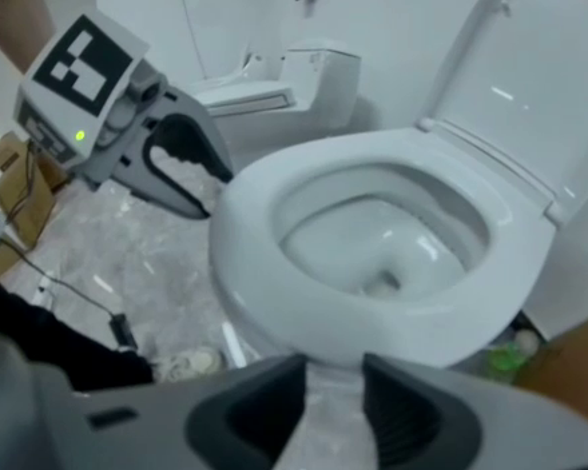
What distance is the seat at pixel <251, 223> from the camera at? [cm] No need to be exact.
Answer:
18 cm
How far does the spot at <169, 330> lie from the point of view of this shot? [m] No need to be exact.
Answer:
0.55 m
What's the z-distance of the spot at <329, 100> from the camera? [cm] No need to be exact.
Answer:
71 cm
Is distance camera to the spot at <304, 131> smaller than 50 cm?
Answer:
no
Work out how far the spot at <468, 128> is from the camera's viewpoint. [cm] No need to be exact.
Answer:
32 cm
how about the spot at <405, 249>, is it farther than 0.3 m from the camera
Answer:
yes
